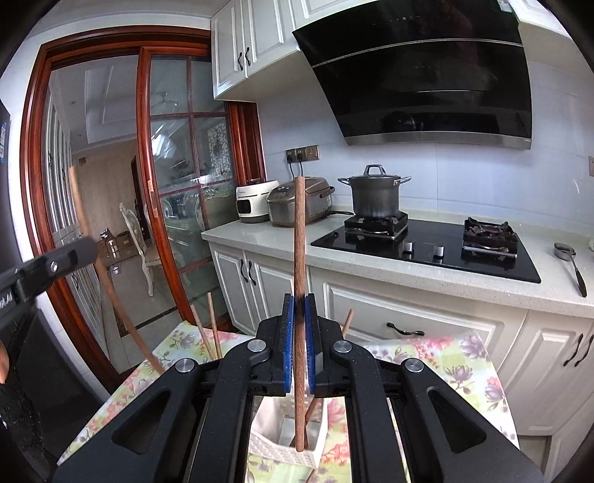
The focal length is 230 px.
Q: Guess how far pixel 183,425 is from the lens.
[a] 0.5 cm
[b] 1.0 cm
[c] 2.1 cm
[d] 4.5 cm
A: d
Q: What distance separates pixel 473,160 from the camera?
[a] 124.3 cm
[b] 74.8 cm
A: b
Q: Tell me how far into the scene pixel 257,53 sits, measured from the camera.
[a] 59.6 cm
[b] 85.1 cm
A: b
Q: Please report the distance between the lens and pixel 146,131.
[a] 98.9 cm
[b] 64.5 cm
A: a
Q: what's the real distance pixel 209,92 to pixel 146,131
[a] 57.5 cm
[b] 27.4 cm
[c] 120.7 cm
A: a
